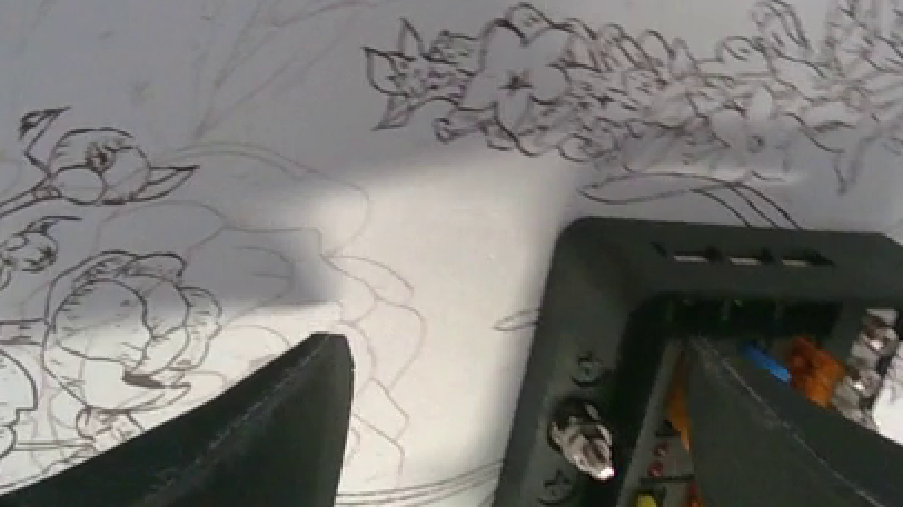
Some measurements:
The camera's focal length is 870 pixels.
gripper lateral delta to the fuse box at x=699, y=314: 1.5 in right
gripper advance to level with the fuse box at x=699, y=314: 0.3 in
